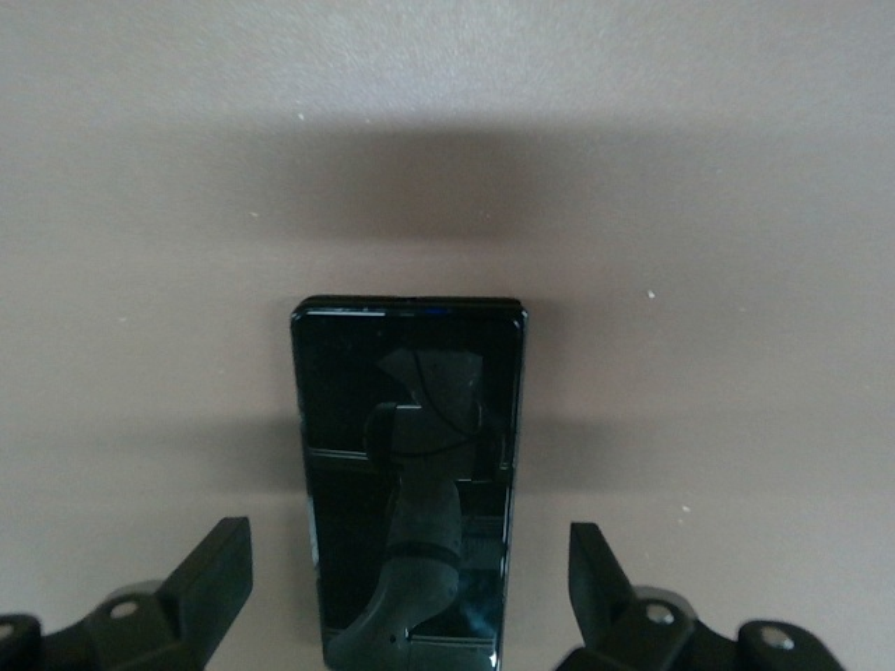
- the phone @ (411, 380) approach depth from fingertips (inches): 0.4
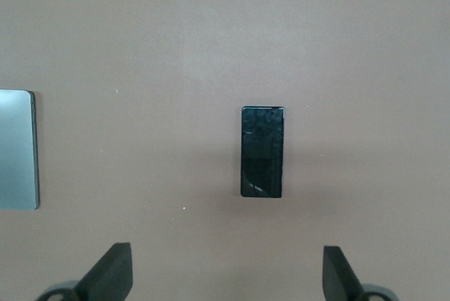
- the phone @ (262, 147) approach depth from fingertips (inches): 15.4
